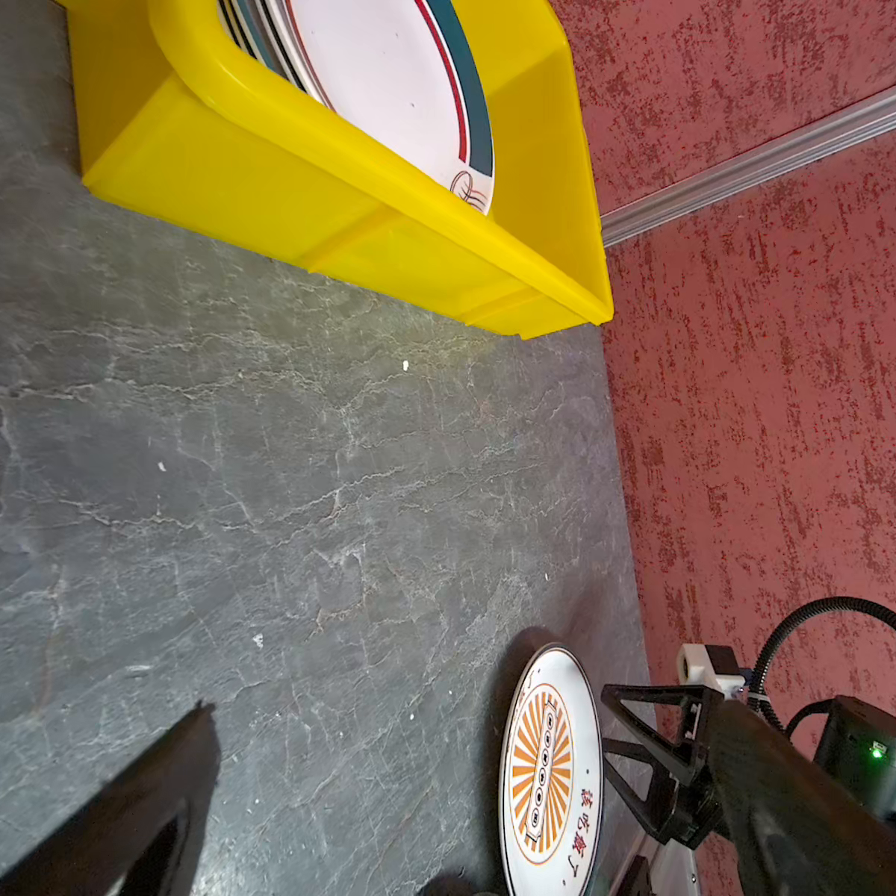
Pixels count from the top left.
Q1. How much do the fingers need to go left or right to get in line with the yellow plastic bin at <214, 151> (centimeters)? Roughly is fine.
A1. 8 centimeters left.

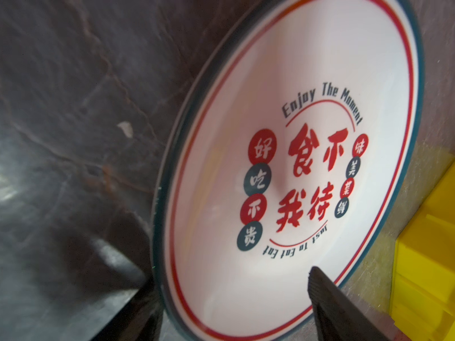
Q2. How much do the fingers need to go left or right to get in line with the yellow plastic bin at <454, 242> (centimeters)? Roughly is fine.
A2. 30 centimeters right.

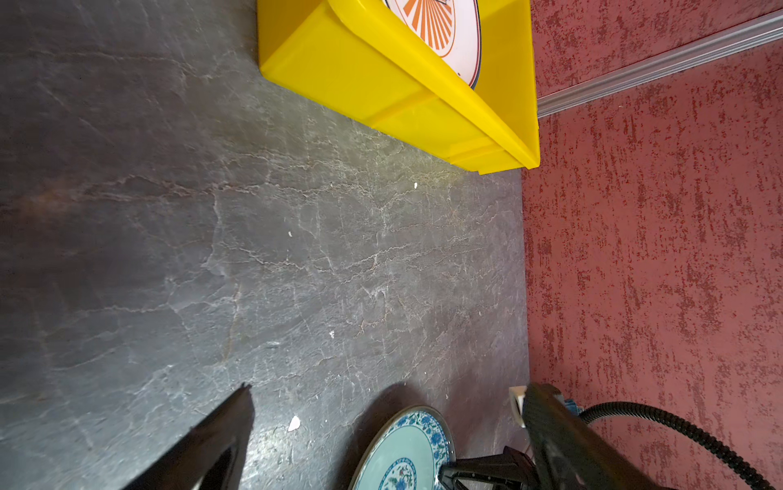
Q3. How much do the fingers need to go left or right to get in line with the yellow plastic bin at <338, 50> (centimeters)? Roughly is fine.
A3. 3 centimeters left.

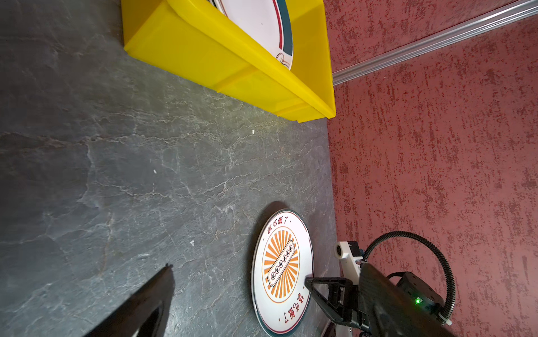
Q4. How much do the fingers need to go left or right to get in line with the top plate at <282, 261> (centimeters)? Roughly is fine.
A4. 3 centimeters right.

